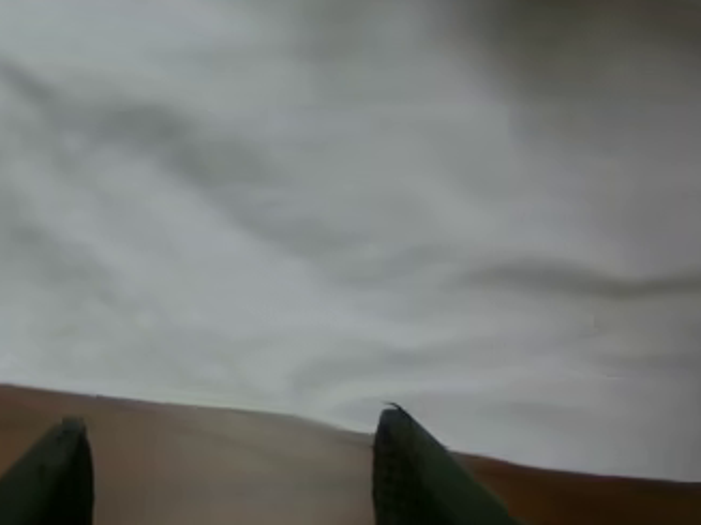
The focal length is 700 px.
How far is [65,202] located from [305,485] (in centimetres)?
12.6

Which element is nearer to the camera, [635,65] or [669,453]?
[635,65]

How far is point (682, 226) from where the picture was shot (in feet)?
0.609

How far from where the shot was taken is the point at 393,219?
188 millimetres

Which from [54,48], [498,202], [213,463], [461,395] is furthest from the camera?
[213,463]

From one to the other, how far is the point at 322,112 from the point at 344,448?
0.115 metres

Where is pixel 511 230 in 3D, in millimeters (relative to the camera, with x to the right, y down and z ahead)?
(40, -9, 188)

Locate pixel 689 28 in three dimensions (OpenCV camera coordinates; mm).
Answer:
(72, -51, 160)

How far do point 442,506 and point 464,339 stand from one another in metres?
0.137

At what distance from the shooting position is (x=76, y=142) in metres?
0.178

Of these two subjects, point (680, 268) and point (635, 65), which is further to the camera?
point (680, 268)

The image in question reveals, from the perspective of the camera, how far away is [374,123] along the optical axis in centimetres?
17.3

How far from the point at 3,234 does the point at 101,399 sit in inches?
2.70

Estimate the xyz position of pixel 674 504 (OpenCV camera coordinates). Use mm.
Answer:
(96, 73, 236)

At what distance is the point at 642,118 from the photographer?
0.561 feet

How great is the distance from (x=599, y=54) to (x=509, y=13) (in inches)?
0.87

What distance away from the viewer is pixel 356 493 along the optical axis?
245 millimetres

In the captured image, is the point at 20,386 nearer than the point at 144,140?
No

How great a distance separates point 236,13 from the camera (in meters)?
0.159

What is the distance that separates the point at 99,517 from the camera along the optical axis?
0.860 ft

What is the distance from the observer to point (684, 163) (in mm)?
177

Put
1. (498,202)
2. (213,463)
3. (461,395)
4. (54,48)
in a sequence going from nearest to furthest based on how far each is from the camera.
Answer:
(54,48) < (498,202) < (461,395) < (213,463)

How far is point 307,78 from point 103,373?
0.119 metres
